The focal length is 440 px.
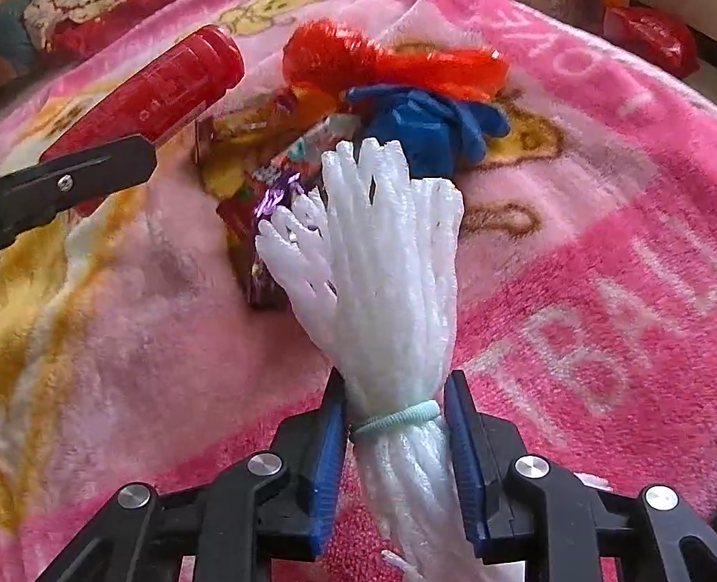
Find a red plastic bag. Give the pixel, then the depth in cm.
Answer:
(371,54), 22.3 cm

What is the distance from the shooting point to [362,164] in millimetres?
125

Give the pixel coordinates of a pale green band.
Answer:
(396, 417)

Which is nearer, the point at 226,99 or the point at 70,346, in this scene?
the point at 70,346

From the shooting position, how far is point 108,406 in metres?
0.185

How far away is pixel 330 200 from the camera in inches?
4.50

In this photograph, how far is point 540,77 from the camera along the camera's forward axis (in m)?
0.246

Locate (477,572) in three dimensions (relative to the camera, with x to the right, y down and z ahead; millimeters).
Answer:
(26, 66, 83)

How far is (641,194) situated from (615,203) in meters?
0.017

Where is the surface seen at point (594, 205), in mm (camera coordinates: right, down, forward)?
(115, -41, 188)

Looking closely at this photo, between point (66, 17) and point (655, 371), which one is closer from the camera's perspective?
point (655, 371)

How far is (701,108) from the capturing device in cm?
20.8

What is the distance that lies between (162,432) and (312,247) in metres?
0.117

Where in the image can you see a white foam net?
(393, 264)

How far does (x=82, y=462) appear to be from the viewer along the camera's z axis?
6.79 inches

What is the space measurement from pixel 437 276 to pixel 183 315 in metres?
0.140

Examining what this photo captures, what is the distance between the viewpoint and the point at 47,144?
0.434 m

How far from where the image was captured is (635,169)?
0.192m

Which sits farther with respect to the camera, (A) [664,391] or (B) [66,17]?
(B) [66,17]

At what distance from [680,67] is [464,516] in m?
1.432
